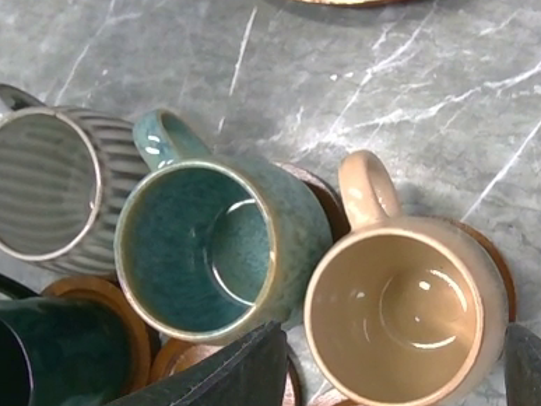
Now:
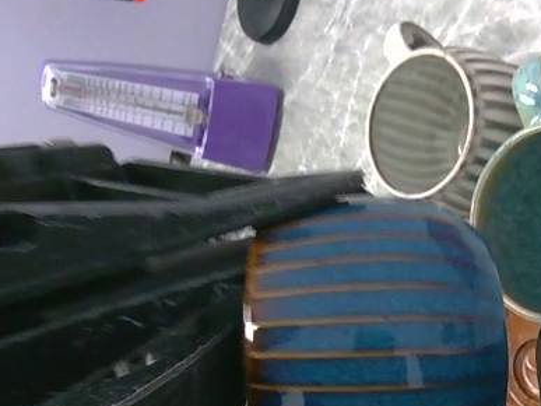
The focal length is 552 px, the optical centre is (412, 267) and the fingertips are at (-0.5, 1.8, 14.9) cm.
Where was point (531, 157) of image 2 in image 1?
[167, 201]
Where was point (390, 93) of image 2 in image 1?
out of view
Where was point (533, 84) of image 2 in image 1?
[154, 135]
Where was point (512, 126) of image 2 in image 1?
[141, 175]
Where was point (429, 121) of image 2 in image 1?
[51, 184]
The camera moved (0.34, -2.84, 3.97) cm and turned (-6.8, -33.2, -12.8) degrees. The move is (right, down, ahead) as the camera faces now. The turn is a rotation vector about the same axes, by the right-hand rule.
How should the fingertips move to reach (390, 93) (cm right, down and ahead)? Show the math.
Match in image 1: out of view, so can't triangulate
Depth by eye ≈ 33.9 cm
Right of the camera = (x - centre x) × depth / focal length = (390 - 412) × 33.9 / 552 = -1.4 cm
Down from the camera = (y - centre y) × depth / focal length = (93 - 267) × 33.9 / 552 = -10.7 cm
Offset = (right, down, depth) - fingertips = (-1.4, -10.7, 33.9) - (-0.5, 1.8, 14.9) = (-0.9, -12.5, 19.0) cm
Between the fingers? no
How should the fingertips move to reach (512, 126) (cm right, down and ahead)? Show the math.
Match in image 1: (141, 175)
Lens distortion: small
With the camera's turn undone = (141, 175) rotated by (6.8, 33.2, 12.8) degrees = (508, 96)
Disparity in y = 96 - 126 = -30 px
Pixels from centre = 96 - 267 = -171 px
Depth = (focal length × move down - pixels from centre × move ahead) / disparity = (552 × (-2.84) - (-171) × 3.97) / (-30) = (-1567.68 - (-678.87)) / (-30) = -888.81 / (-30) = 29.6 cm
Right of the camera = (x - centre x) × depth / focal length = (512 - 412) × 29.6 / 552 = 5.4 cm
Down from the camera = (y - centre y) × depth / focal length = (126 - 267) × 29.6 / 552 = -7.6 cm
Offset = (right, down, depth) - fingertips = (5.4, -7.6, 29.6) - (-0.5, 1.8, 14.9) = (5.9, -9.4, 14.7) cm
Between the fingers? no
